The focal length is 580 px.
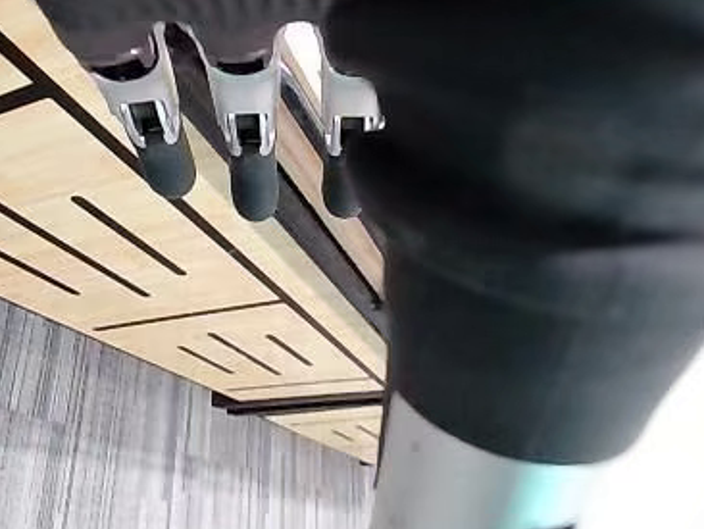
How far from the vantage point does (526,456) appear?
0.235 ft

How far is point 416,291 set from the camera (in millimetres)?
71

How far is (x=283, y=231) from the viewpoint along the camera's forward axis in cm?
64.5

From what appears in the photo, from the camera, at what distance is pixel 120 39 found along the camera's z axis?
0.109 m

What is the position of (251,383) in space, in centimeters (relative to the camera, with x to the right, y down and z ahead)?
(-20.8, 24.4, 116.1)

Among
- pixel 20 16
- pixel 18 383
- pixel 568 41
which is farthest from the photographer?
pixel 18 383

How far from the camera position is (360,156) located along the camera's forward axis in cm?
7.1

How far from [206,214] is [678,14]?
622 millimetres

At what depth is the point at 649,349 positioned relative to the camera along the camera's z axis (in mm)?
65

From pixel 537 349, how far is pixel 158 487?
3.829ft

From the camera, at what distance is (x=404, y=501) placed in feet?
0.272

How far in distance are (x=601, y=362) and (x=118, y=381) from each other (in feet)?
3.608

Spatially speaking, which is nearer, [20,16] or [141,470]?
[20,16]

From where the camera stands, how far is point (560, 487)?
0.243ft

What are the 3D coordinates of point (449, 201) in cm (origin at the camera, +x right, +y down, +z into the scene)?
(1.0, -0.6, 6.3)

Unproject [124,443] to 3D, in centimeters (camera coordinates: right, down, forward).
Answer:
(-42.2, 32.9, 101.9)

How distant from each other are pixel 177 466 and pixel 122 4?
3.932ft

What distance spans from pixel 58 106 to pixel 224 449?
99.1cm

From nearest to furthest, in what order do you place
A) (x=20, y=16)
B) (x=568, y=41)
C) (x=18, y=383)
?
(x=568, y=41) < (x=20, y=16) < (x=18, y=383)

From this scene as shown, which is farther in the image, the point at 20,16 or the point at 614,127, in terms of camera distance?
the point at 20,16

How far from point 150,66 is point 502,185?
0.337 ft

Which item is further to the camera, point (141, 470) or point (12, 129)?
point (141, 470)

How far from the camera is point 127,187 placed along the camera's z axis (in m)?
0.604
